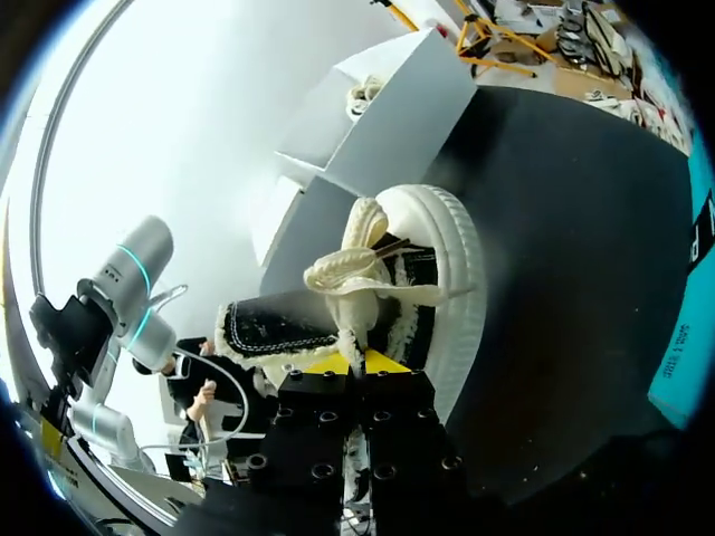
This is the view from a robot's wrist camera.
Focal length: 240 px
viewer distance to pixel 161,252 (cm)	27.8
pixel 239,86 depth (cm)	91.1
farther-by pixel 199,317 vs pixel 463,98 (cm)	121.3
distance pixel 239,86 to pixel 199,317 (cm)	162.4
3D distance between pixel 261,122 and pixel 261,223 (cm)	62.7
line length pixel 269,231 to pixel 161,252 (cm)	93.8
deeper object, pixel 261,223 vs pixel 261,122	pixel 261,223
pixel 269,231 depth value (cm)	118.9
